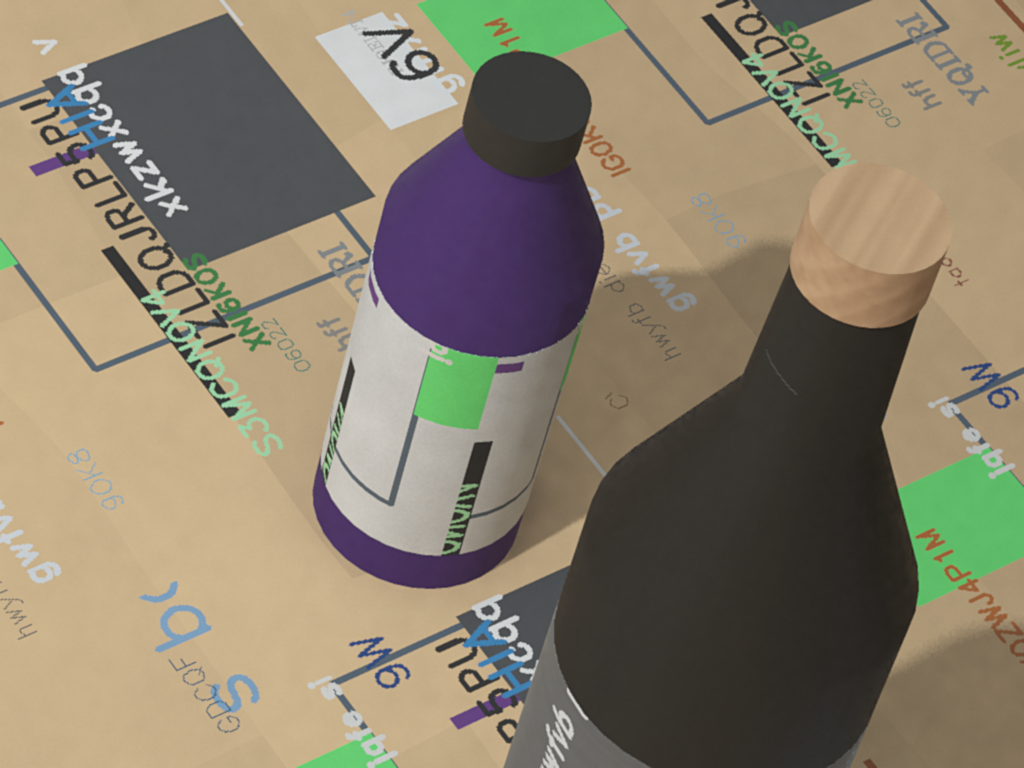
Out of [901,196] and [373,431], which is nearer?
[901,196]

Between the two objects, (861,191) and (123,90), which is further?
(123,90)

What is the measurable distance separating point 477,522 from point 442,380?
0.061m

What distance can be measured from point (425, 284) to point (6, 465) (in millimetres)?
150

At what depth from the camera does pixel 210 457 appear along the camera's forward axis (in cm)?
127.8

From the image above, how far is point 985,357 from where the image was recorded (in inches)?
53.32

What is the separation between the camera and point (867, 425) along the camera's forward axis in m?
0.995

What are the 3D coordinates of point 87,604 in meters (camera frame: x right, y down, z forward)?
(-0.111, 0.058, 1.239)

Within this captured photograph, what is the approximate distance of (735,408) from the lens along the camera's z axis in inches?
39.66

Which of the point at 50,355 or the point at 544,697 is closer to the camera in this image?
the point at 544,697

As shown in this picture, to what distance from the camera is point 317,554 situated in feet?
4.146

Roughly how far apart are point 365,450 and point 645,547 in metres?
0.218

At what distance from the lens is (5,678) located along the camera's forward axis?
47.99 inches

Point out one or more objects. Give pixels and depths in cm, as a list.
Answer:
- bottle (464, 334): 118.3 cm

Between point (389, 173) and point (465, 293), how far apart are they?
187 mm

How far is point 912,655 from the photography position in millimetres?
1280

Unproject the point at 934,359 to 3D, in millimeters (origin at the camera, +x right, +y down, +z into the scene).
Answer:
(121, -7, 1350)

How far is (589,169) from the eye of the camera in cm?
137.2
